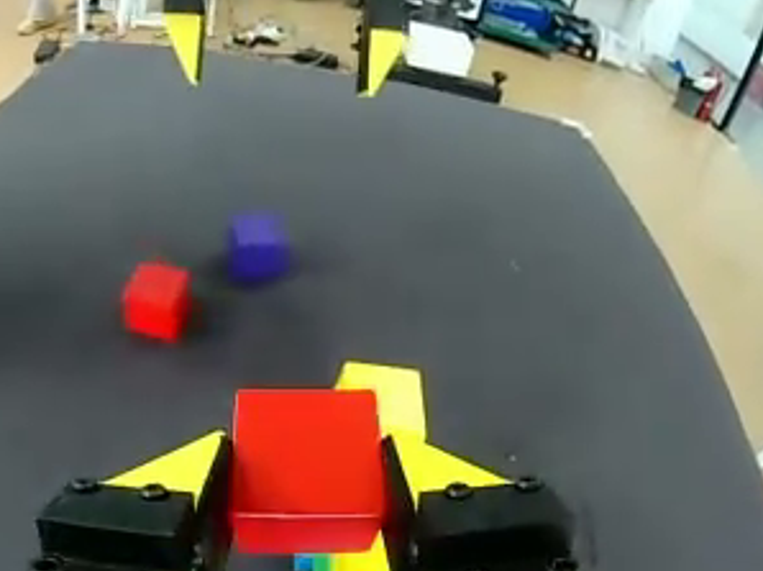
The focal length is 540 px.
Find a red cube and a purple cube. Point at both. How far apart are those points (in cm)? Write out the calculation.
Red cube: pixel (305, 446), depth ≈ 10.3 cm
Purple cube: pixel (262, 254), depth ≈ 34.4 cm
Difference in the image plane ≈ 4.9 cm
Depth difference = 34.4 - 10.3 = 24.1 cm
Distance = √(difference in the image plane² + depth difference²) = √(4.9² + 24.1²) = 24.6 cm
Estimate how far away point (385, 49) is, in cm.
26.8
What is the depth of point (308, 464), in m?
0.100
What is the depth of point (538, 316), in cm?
37.7
